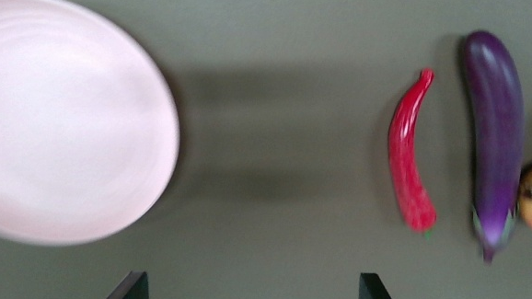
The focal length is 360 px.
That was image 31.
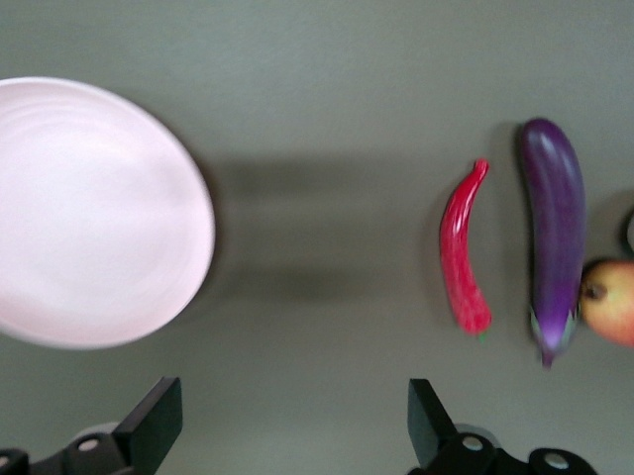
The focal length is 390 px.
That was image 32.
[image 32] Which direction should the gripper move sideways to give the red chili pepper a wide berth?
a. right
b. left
b
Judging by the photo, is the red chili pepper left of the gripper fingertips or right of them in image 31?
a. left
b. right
b
